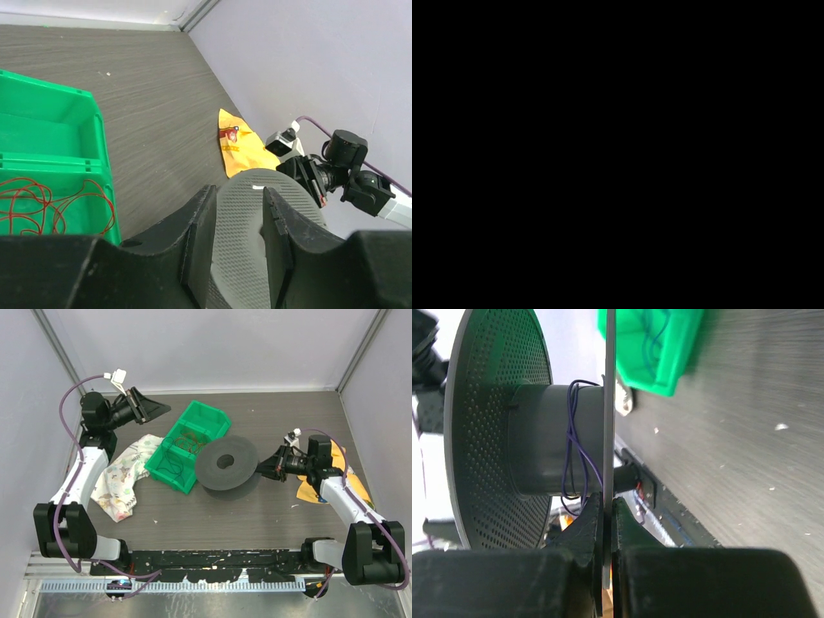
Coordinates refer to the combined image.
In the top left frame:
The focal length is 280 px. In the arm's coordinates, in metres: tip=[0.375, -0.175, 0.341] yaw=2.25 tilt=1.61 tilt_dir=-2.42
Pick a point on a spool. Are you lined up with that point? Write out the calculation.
Spool: at (242, 212)
Spot straight below the gripper: (39, 307)
Offset right in the image ≈ 0.127 m
Offset up in the image ≈ 0.095 m
Image right, in the arm's axes = (cos(yaw), sin(yaw)) = (cos(2.25), sin(2.25)) = (-0.628, 0.778)
Image up, in the arm's axes = (-sin(yaw), cos(yaw)) = (-0.778, -0.628)
Move = offset right × image right + offset up × image up = 0.127 × (-0.628, 0.778) + 0.095 × (-0.778, -0.628) = (-0.154, 0.039) m
New position = tip + move = (0.375, -0.175) + (-0.154, 0.039) = (0.221, -0.136) m
Length of the move = √((-0.154)² + 0.039²) = 0.159 m
Lined up (within 0.02 m)? 0.159 ≥ 0.02, so no
